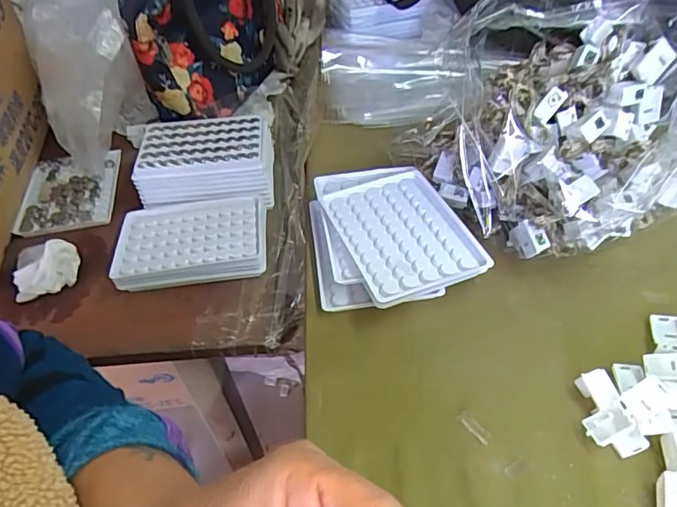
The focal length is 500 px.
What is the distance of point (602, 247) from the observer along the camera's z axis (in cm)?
39.9

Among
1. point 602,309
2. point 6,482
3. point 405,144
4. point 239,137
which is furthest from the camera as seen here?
point 239,137

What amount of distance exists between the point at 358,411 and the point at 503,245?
19.5 centimetres

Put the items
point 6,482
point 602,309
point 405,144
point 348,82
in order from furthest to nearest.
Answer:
point 348,82 > point 405,144 > point 602,309 > point 6,482

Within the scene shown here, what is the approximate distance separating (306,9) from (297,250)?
420 mm

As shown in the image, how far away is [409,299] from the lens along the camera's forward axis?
370 millimetres

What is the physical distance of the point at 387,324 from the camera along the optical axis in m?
0.367

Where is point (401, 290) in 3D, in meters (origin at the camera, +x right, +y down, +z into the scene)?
(0.045, 0.027, 0.356)

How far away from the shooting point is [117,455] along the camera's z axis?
10.11 inches

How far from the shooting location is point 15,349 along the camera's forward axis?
324 mm

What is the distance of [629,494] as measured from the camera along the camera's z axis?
26.7 centimetres

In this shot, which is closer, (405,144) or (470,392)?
(470,392)

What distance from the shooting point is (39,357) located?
33.2 cm

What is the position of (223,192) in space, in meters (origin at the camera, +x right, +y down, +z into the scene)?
(-0.111, -0.058, 0.508)

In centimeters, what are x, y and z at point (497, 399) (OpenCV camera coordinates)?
(10.4, 9.5, 31.5)

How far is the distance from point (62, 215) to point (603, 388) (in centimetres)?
51.7

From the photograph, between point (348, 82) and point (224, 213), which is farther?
point (348, 82)

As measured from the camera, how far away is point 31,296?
1.515 ft

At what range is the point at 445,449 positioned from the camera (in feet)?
0.964

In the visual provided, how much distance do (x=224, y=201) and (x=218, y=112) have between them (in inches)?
4.97

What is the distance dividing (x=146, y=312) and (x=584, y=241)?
369mm

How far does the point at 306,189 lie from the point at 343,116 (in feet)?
0.322

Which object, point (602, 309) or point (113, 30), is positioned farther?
point (113, 30)
